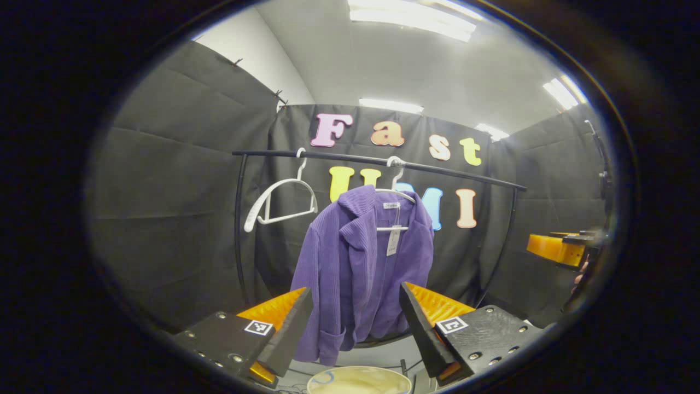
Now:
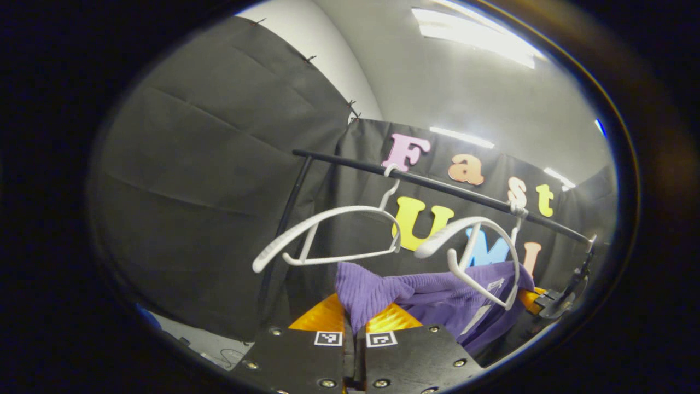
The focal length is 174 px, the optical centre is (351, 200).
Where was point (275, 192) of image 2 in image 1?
[224, 187]
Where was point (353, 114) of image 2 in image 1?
[281, 102]
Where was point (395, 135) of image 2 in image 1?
[320, 115]
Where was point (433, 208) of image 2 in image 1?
[361, 171]
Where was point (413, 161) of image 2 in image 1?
[338, 134]
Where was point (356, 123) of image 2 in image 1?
[284, 110]
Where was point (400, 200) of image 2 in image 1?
[332, 170]
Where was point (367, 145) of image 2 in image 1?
[295, 128]
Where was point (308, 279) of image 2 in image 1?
[272, 257]
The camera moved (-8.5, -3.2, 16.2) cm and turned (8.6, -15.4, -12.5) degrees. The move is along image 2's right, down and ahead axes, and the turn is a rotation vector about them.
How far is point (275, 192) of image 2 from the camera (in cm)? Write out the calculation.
Match in image 1: (224, 187)
Lens distortion: too large to triangulate
Depth ≈ 84.3 cm
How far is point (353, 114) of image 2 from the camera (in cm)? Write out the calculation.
Match in image 1: (281, 102)
Lens distortion: too large to triangulate
Depth ≈ 144.3 cm
